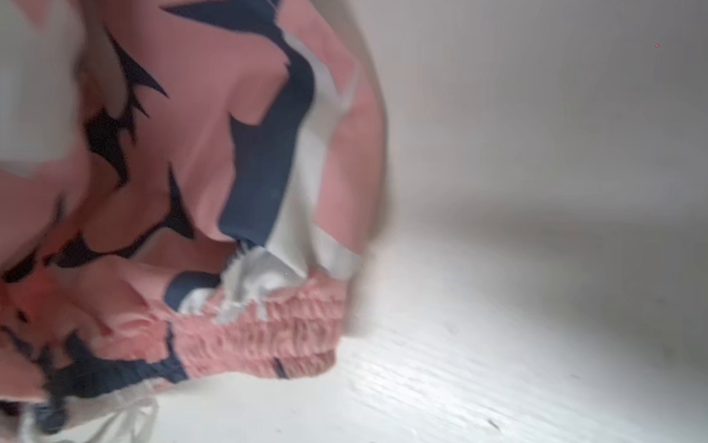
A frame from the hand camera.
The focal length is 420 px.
Estimate the distance between the camera and point (623, 290).
Roughly 12.5 cm.
Could you estimate how far point (465, 416) is from the camera?
Approximately 14.7 cm.
Looking at this photo, what's the depth of point (464, 314)?
That's 14.3 cm.
Which lies at the greater depth: point (605, 116) or point (251, 432)?
Point (251, 432) is the more distant one.
Find the depth of point (474, 14).
Maybe 13.3 cm.
Work out how far point (474, 14) is from point (464, 314).
About 8.3 cm.
